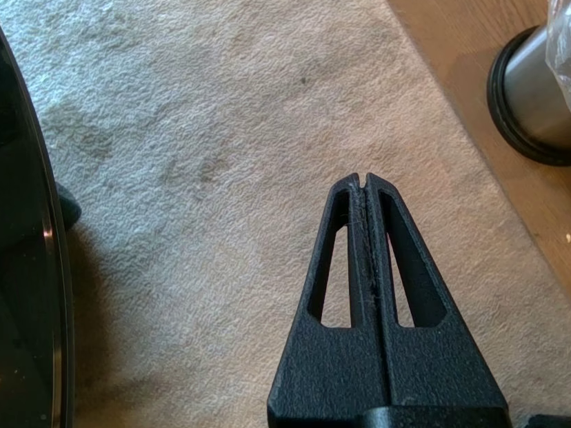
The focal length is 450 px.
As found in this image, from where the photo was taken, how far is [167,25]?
727mm

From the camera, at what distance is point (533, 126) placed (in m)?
0.639

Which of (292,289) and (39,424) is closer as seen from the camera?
(39,424)

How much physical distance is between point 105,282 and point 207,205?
183 millimetres

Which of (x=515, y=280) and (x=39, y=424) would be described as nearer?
(x=39, y=424)

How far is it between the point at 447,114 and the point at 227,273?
41.6 centimetres

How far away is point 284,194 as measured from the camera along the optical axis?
68.2cm

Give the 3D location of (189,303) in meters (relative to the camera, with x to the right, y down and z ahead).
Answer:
(-0.136, 0.131, 0.667)

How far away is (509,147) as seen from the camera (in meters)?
0.678

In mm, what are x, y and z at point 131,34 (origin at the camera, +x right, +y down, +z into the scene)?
(-237, -278, 728)

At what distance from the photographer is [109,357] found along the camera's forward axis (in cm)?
66.3

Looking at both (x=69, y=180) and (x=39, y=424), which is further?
(x=69, y=180)

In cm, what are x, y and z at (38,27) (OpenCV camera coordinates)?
(-37.9, -29.0, 73.6)

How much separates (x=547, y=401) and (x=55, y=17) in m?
0.944

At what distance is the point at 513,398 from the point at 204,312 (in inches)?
18.25

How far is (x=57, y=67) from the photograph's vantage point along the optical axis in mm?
725

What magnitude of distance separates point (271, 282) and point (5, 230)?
1.475 feet

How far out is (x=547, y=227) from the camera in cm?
65.7

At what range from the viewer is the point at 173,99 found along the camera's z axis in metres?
0.709

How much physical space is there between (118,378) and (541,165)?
0.702m

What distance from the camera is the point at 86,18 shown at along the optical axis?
735mm
